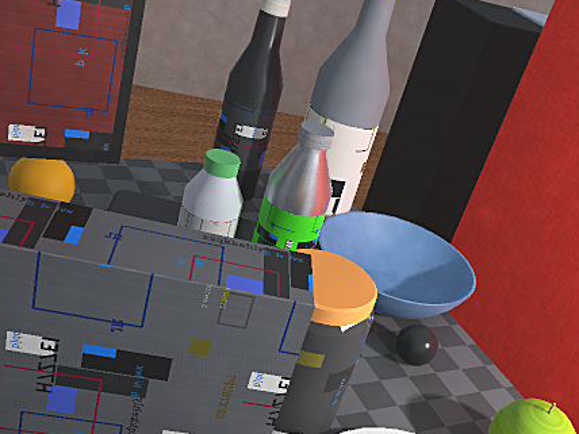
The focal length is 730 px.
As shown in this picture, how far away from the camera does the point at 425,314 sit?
2.262 ft

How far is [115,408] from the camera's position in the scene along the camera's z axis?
0.451 meters

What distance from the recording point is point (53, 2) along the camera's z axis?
54.3 centimetres

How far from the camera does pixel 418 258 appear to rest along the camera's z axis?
31.73 inches

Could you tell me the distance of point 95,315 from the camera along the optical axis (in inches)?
16.43

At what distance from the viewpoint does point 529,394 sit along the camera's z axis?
3.436 ft

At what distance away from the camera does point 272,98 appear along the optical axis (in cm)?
80.6

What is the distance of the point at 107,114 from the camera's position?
0.600 m

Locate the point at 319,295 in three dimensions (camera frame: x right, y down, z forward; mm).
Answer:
(21, 54, 496)

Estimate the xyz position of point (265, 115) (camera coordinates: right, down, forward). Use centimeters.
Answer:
(-2.4, -11.1, 81.4)

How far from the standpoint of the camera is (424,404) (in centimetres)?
62.1
